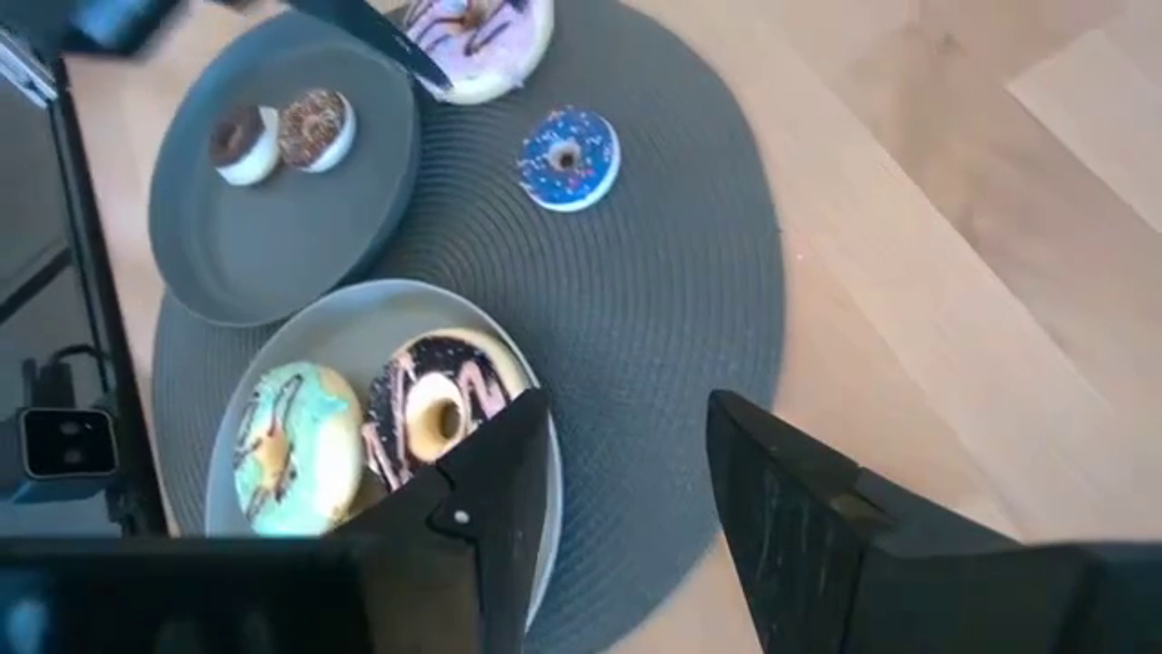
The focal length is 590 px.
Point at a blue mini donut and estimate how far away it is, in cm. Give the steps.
Location: (571, 153)
Edge pixels: (532, 198), (607, 124)
Span in pixels = √((607 - 532)² + (198 - 124)²) = 105 px
Physical span ≈ 5.0 cm
Distance from the camera = focal length × physical span / span in pixels = 590 × 5.0 / 105 = 28.1 cm
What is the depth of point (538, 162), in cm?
28.2
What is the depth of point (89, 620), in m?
0.034
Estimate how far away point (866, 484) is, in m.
0.071
